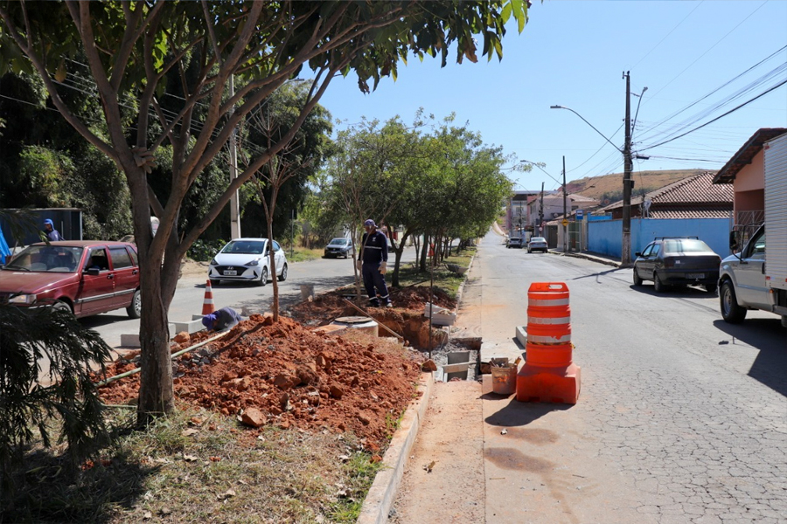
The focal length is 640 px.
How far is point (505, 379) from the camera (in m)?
6.92
